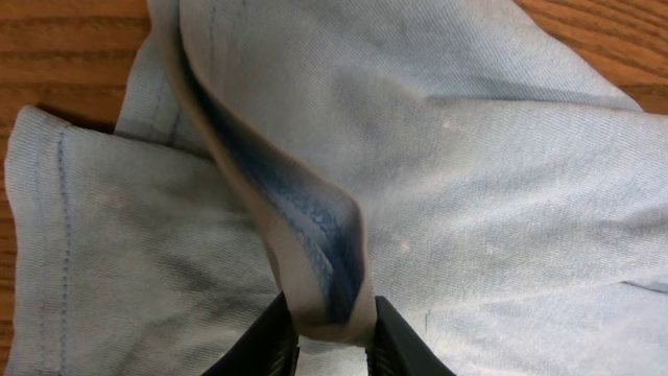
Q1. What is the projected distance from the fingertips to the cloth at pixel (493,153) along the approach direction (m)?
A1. around 0.042 meters

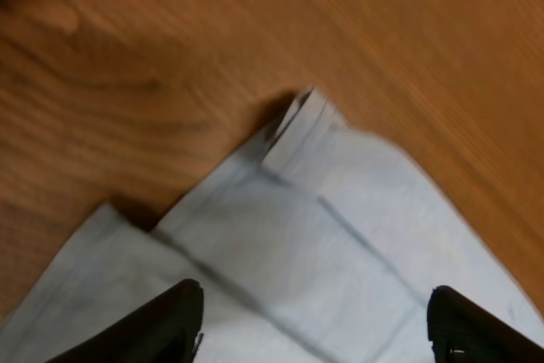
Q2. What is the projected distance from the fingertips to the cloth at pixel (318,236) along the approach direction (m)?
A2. around 0.091 meters

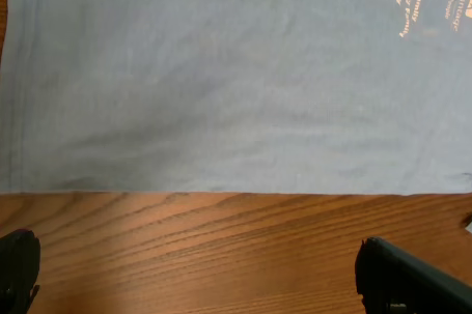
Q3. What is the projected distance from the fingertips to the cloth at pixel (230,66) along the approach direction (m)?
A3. around 0.150 meters

